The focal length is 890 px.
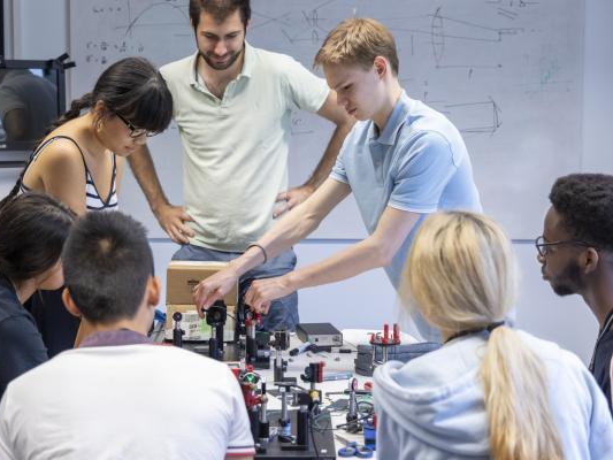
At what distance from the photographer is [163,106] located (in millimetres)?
2710

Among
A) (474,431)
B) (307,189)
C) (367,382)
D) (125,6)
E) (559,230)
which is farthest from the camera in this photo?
(125,6)

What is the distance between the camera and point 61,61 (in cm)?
410

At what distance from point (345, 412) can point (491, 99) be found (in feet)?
8.79

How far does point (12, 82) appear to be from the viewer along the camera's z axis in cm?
406

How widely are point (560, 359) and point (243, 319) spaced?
1621 mm

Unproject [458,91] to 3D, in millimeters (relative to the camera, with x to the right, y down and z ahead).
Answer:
(780, -712, 4592)

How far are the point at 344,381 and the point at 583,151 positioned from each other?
2658 mm

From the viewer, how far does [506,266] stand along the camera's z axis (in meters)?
1.48

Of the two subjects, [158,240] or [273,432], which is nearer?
[273,432]

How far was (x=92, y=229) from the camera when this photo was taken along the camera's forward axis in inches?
63.6

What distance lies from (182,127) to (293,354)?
4.05 feet

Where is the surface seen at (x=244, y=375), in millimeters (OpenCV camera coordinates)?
(-162, 380, 2324)

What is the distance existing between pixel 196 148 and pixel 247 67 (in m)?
0.39

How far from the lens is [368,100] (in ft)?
8.96

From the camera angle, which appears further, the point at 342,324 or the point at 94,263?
the point at 342,324

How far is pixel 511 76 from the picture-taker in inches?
181

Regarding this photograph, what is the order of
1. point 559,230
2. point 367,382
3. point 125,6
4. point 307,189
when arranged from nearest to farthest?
point 559,230 → point 367,382 → point 307,189 → point 125,6

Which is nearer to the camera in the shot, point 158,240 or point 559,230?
point 559,230

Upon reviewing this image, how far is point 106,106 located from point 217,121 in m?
0.93

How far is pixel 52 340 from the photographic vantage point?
107 inches

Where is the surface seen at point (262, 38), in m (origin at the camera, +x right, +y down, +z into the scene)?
(-0.22, -0.97, 4.51)

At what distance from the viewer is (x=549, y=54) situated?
4.61 metres
